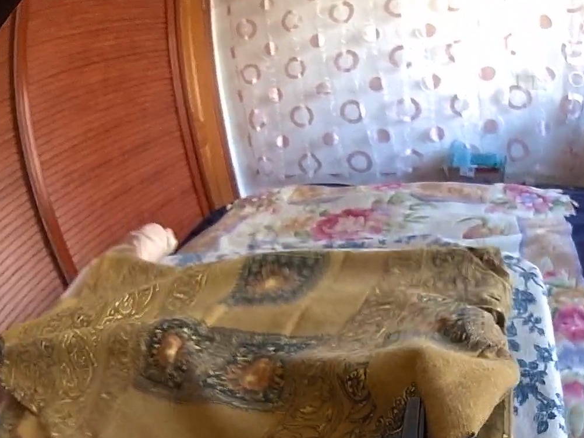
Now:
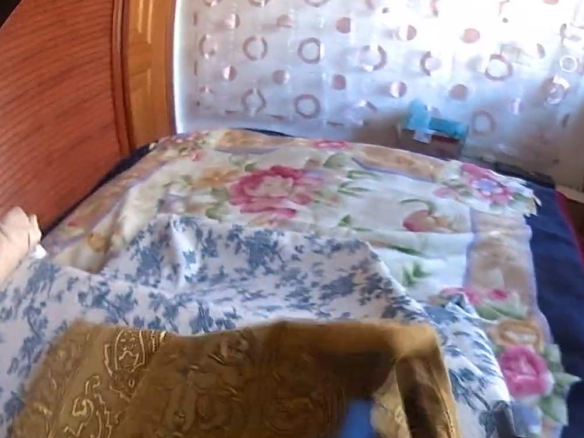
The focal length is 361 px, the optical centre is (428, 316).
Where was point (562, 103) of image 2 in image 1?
[582, 117]
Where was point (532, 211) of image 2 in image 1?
[571, 212]
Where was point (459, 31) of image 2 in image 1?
[476, 71]
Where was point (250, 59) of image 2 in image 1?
[299, 126]
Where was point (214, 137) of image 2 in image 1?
[285, 194]
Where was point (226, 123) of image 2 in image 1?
[290, 184]
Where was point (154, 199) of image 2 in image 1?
[243, 244]
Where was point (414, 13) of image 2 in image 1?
[434, 62]
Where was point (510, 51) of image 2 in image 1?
[525, 80]
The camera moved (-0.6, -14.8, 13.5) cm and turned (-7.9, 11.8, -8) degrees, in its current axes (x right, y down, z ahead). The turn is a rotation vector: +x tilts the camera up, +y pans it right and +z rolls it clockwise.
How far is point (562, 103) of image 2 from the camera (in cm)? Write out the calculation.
Same point in image 1: (582, 117)
Lens distortion: too large to triangulate
Depth ≈ 151.2 cm
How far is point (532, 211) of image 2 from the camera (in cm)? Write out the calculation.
Same point in image 1: (571, 212)
Lens distortion: too large to triangulate
Depth ≈ 104.4 cm
